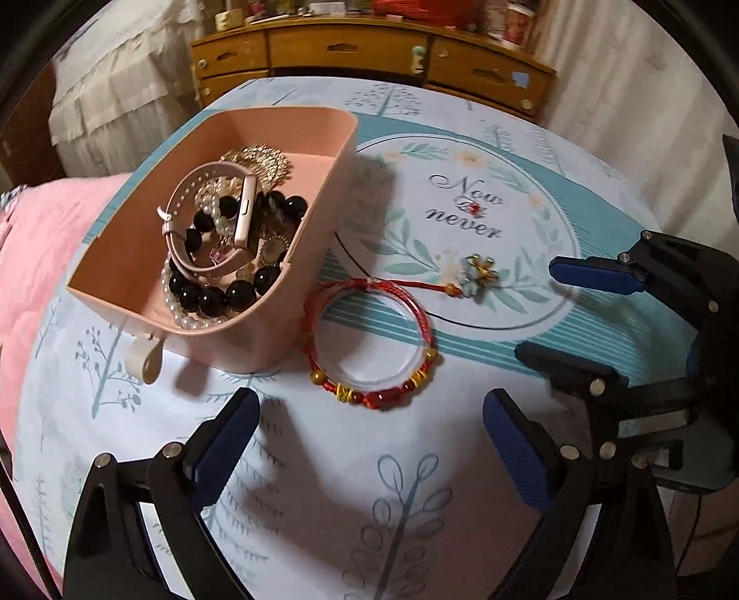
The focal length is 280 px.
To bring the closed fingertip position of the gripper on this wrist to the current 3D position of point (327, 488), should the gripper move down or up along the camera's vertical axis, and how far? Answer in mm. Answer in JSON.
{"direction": "down", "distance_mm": 41}

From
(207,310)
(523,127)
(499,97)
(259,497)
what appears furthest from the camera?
(499,97)

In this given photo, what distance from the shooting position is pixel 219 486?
0.072m

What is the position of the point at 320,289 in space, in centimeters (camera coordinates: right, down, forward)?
(-2.3, -1.2, 14.0)

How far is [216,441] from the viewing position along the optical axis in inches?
2.96

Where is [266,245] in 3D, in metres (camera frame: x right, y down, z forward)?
(-0.055, -0.037, 0.145)

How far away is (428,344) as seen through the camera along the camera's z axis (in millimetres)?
132

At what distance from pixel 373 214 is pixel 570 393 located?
0.534 feet

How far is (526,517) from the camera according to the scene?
9.8 centimetres

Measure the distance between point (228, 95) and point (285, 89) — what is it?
3.58 inches

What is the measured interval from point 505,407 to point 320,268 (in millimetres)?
112

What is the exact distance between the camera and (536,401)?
0.126 metres

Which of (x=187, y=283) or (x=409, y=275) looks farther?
(x=409, y=275)

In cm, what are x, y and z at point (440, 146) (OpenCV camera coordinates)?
(6.6, -15.1, 22.0)

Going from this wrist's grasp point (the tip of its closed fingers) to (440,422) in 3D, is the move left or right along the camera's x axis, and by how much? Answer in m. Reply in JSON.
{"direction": "right", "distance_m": 0.034}

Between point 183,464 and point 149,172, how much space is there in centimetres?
17.3

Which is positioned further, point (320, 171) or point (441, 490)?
point (320, 171)

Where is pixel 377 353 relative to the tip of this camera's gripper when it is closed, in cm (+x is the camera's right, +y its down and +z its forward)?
(0.5, -1.6, 0.3)

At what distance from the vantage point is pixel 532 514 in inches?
3.87

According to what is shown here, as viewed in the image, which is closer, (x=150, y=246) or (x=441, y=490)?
(x=441, y=490)

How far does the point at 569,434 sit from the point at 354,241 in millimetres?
167

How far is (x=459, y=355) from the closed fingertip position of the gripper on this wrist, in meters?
0.048

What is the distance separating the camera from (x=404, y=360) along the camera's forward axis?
0.133 meters

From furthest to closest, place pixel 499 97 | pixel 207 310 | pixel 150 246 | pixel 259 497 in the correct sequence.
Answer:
1. pixel 499 97
2. pixel 150 246
3. pixel 207 310
4. pixel 259 497

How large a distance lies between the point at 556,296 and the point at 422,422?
12.1cm

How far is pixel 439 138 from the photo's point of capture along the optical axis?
227mm

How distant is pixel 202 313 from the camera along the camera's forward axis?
5.03 inches
